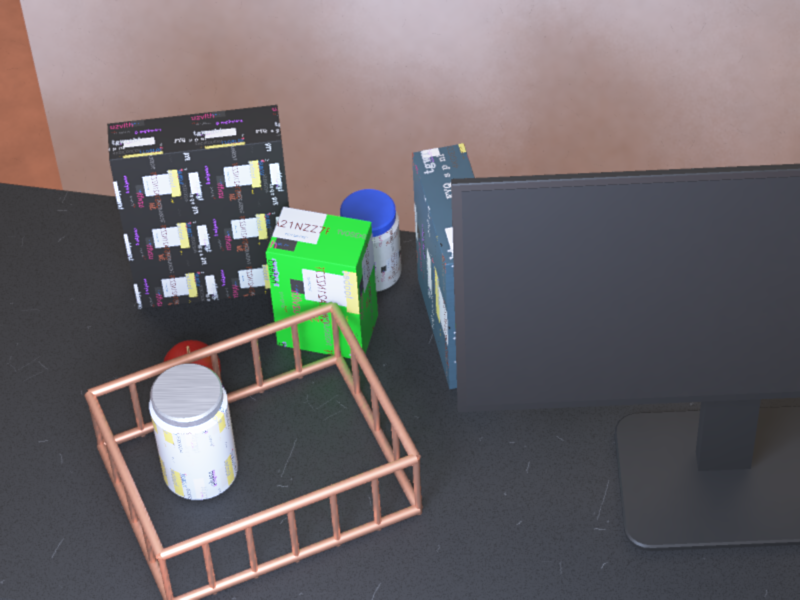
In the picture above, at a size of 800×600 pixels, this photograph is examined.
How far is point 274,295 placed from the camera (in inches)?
98.19

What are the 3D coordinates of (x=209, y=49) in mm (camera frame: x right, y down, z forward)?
(-246, -323, 3001)

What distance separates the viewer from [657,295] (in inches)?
85.85

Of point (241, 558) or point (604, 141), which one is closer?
point (241, 558)

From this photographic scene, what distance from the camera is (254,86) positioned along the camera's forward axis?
9.976 ft

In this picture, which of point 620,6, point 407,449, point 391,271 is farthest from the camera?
point 620,6

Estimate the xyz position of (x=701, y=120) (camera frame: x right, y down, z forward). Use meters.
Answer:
(0.380, -0.227, 2.935)

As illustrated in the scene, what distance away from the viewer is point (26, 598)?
237.2cm

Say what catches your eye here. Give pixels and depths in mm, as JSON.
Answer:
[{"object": "jar", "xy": [193, 431], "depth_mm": 2341}]

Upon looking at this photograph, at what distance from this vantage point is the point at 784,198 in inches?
81.77

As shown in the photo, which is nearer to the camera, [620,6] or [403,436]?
[403,436]

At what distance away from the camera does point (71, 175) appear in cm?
325.5

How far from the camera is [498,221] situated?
6.861 ft

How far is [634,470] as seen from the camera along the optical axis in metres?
2.431

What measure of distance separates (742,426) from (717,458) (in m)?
0.059

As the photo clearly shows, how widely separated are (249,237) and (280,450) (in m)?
0.238

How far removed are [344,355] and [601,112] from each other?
0.599 m

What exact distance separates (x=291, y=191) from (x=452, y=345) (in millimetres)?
788
